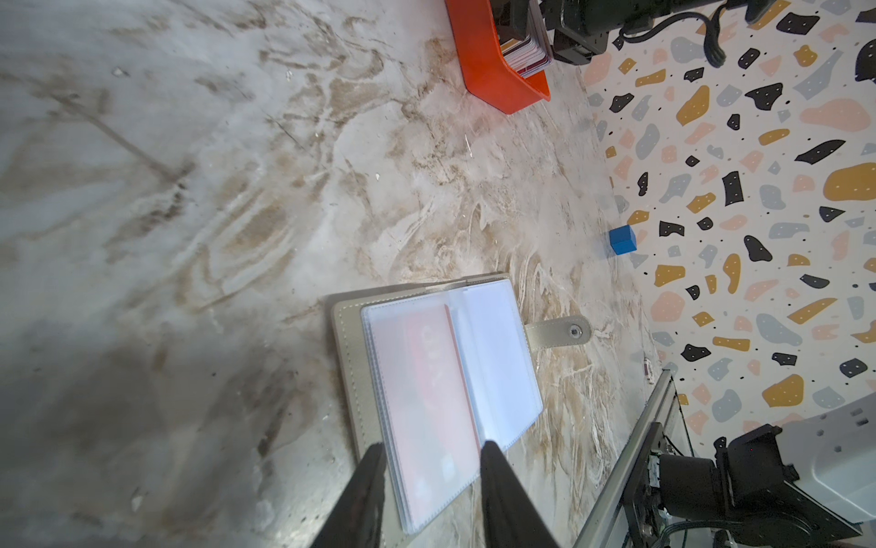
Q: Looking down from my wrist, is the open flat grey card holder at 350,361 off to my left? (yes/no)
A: yes
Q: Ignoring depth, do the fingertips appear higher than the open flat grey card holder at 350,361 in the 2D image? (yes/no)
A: no
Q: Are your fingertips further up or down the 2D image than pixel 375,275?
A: down
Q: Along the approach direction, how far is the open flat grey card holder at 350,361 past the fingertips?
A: about 0.047 m
